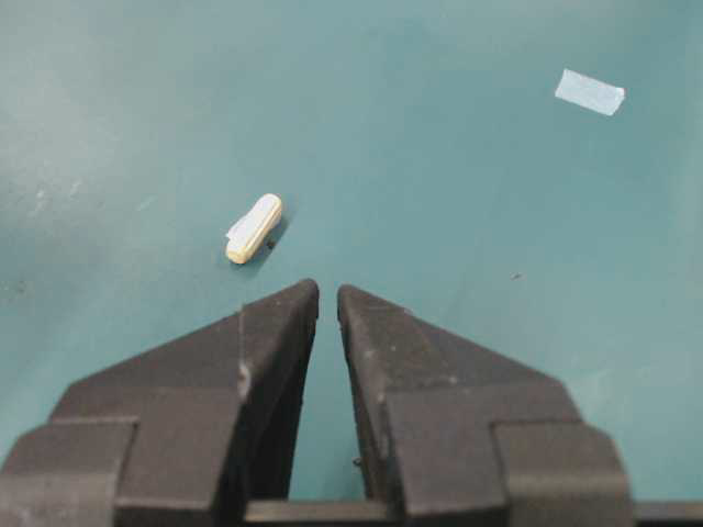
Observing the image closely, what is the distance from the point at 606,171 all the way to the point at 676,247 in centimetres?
3.7

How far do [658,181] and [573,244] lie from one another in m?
0.052

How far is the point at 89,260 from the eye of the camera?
0.655 feet

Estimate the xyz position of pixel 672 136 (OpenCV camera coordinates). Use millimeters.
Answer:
(128, -53, 280)

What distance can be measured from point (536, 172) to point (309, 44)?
95mm

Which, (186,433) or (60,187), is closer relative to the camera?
(186,433)

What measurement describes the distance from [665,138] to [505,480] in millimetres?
239

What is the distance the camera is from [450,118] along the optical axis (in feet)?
0.848

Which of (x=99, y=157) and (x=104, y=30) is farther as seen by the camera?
(x=104, y=30)

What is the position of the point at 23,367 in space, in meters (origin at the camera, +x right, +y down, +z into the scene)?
(-0.082, 0.024, 0.181)

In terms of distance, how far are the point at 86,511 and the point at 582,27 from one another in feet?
0.953

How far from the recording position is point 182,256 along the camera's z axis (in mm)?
207

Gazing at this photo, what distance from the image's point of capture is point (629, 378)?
0.218 m

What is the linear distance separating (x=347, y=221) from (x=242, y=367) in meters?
0.131

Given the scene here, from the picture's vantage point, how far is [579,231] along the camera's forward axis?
0.800 ft

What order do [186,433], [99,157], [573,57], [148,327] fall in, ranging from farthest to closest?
[573,57]
[99,157]
[148,327]
[186,433]

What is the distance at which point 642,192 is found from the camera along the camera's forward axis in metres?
0.260

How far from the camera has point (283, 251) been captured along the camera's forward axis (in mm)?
215

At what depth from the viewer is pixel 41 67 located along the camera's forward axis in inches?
9.05

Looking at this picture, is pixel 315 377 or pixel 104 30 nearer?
pixel 315 377

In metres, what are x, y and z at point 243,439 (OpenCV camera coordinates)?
(-0.013, 0.022, 0.093)

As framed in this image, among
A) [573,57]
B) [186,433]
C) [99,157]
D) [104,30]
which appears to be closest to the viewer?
[186,433]

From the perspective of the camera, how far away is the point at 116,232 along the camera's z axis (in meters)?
0.206
